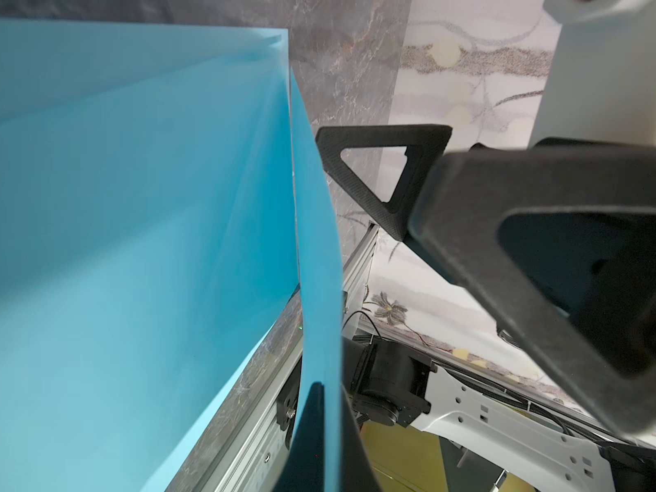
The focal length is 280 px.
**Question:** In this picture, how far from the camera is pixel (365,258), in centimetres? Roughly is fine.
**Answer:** 59 centimetres.

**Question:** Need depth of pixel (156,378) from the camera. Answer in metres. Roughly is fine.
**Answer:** 0.13 metres.

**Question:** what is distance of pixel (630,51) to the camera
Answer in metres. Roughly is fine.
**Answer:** 0.10 metres.

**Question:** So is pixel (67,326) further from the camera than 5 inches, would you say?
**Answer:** No.

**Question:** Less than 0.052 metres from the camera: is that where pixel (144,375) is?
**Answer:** No.

